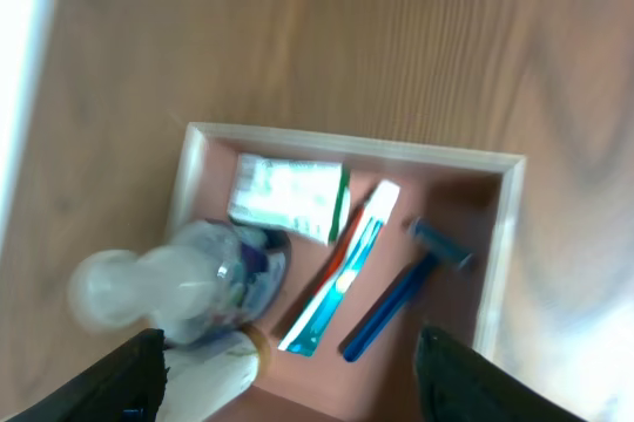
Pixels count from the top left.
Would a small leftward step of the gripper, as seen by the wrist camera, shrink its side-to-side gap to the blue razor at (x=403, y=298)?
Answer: no
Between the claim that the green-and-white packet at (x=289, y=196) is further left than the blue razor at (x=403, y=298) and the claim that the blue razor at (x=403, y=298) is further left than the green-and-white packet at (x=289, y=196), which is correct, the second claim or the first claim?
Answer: the first claim
